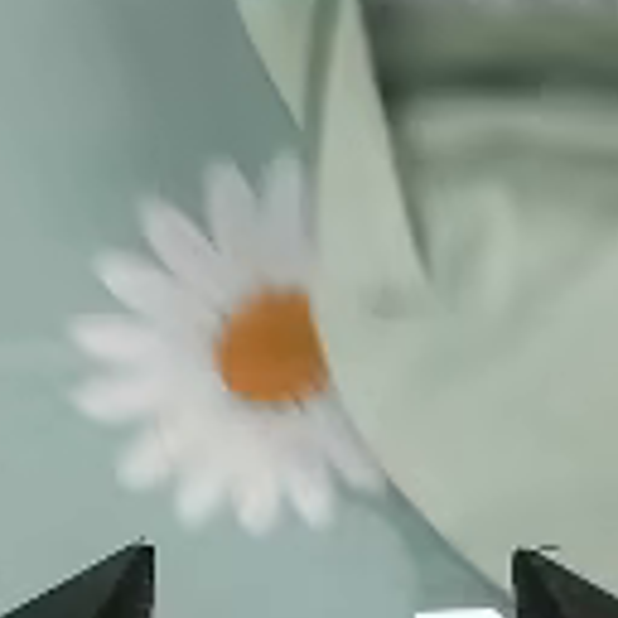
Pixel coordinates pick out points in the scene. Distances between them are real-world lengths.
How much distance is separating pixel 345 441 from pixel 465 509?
0.163 feet

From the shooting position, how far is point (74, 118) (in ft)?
1.056

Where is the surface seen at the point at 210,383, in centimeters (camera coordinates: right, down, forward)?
(-2.9, 2.2, 34.5)

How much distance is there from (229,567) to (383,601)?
5.5cm

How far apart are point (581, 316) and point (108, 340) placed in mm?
149

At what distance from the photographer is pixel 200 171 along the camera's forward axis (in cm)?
33.2

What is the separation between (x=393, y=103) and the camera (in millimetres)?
342

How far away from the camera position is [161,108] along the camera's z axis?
12.87 inches

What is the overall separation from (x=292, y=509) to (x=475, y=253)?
98 mm

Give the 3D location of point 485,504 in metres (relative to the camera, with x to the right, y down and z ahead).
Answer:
(0.058, 0.064, 0.377)

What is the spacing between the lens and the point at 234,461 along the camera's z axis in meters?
0.351

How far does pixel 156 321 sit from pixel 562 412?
13.7cm

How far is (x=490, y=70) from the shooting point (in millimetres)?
348

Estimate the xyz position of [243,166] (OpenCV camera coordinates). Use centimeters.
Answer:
(-1.8, -4.0, 33.5)

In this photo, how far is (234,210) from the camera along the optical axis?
13.24 inches

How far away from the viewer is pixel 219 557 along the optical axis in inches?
14.04

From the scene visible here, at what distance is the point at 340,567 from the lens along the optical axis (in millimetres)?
368

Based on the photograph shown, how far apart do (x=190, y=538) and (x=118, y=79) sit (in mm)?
136
